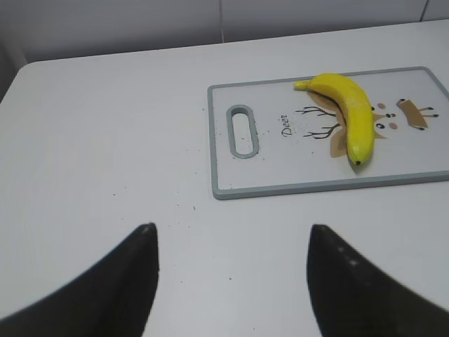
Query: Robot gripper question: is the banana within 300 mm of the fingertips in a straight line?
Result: No.
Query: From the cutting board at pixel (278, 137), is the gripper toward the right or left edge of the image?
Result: left
